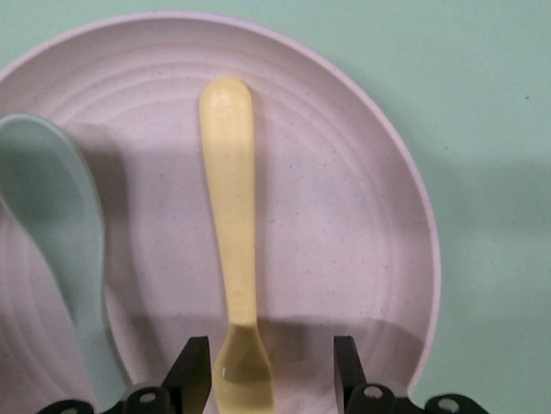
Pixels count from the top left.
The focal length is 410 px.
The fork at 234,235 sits 165 millimetres from the camera.
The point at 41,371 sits 186 millimetres from the camera.
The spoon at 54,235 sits 175 millimetres from the camera.
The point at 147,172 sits 177 millimetres from the camera.
